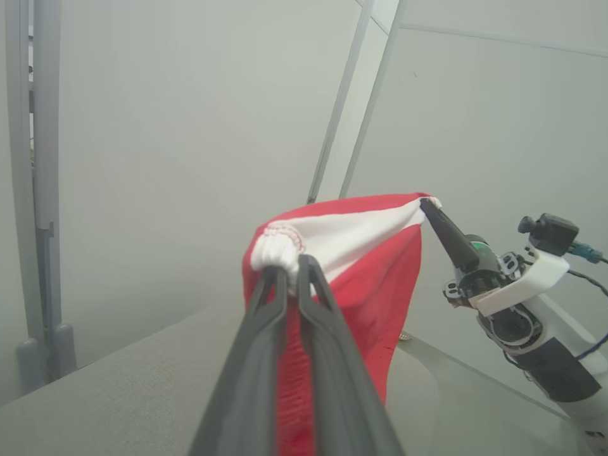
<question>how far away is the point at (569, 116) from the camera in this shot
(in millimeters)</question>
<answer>827mm</answer>
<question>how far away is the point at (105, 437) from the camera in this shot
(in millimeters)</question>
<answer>343mm</answer>
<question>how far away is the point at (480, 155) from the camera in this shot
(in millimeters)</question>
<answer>934mm</answer>
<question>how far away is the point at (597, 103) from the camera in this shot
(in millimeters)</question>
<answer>794mm</answer>
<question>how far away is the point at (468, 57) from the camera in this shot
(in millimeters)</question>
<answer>917mm</answer>
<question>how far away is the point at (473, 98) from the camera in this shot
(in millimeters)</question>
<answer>927mm</answer>
